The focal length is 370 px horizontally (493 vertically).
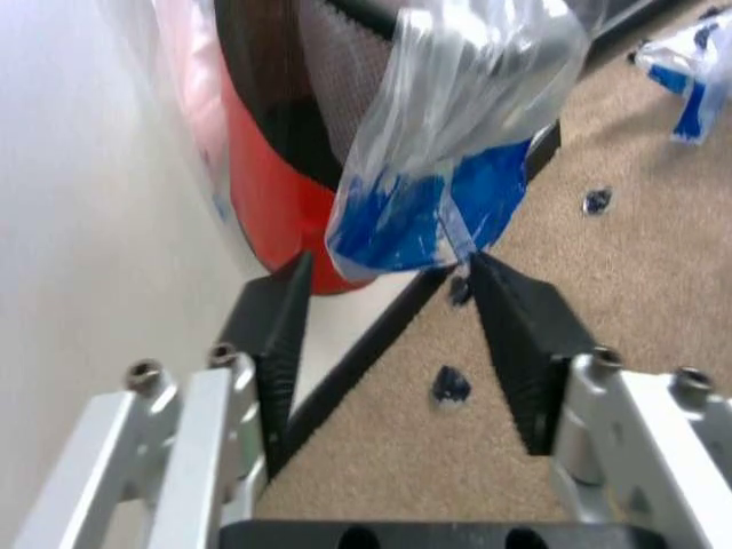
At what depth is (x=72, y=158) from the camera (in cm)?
34.3

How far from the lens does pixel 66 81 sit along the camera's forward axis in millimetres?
328

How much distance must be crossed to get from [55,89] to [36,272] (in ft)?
0.422

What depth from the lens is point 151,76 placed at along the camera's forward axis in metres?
0.362

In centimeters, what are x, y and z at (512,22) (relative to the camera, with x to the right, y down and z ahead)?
(5.9, -7.6, 14.6)

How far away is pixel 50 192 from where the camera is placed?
1.111 feet

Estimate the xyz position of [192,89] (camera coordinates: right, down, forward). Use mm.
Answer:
(-153, -126, 328)

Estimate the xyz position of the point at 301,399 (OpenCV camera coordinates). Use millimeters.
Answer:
(-95, 137, 557)

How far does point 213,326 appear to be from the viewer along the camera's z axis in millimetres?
454

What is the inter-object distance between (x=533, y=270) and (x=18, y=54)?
65.4cm

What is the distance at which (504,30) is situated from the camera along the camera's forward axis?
14.4cm

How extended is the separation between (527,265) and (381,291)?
248 millimetres

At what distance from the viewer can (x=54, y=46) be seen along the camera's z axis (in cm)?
31.8

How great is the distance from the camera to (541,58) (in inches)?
5.97

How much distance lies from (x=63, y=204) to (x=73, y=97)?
0.075 metres

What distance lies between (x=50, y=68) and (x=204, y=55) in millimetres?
134

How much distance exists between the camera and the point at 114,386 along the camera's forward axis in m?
0.407

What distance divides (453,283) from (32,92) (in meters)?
0.574
